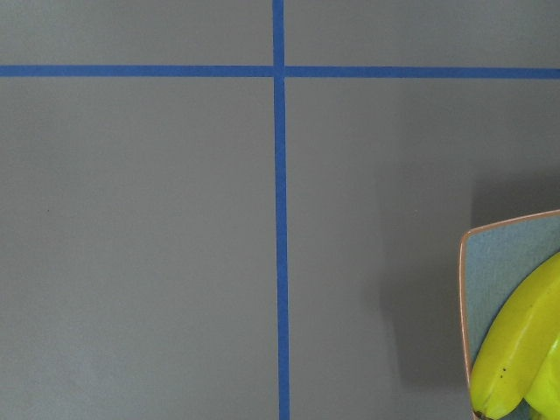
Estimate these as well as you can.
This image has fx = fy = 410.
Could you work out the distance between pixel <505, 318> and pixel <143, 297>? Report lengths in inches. Roughly 12.3 in.
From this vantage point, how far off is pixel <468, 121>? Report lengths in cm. Roughly 38.1 cm.
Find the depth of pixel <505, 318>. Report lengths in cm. Roughly 33.6 cm.
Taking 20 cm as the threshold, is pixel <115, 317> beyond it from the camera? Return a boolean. True
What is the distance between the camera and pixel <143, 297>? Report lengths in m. Roughly 0.371 m.
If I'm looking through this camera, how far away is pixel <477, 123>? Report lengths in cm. Roughly 38.2 cm.
